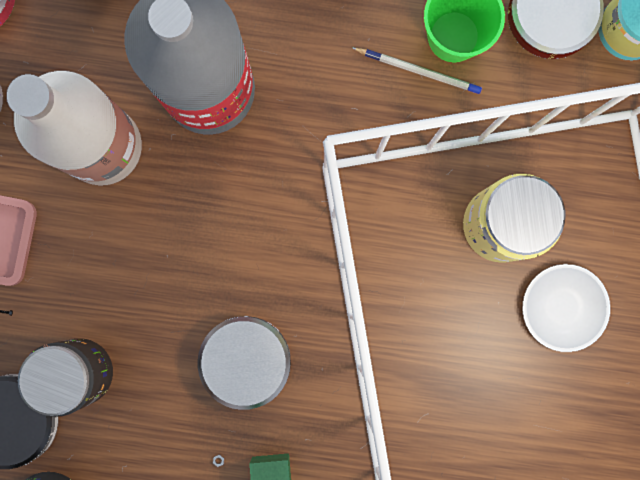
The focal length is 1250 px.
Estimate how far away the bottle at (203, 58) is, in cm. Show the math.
Actual size ~ 8.3 cm
Opposite edges: (140, 78), (243, 47)
Size in pixels = sqrt((243 - 140)**2 + (78 - 47)**2) = 108 px
Depth = focal length * actual size / size in pixels = 1250 * 8.3 / 108 = 96.1 cm
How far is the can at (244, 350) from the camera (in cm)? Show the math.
Actual size ~ 8.5 cm
Opposite edges: (244, 316), (244, 409)
Size in pixels = 409 - 316 = 93 px
Depth = focal length * actual size / size in pixels = 1250 * 8.5 / 93 = 114.2 cm
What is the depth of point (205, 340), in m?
1.148
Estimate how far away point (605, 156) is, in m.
1.188
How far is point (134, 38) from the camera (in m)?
0.939
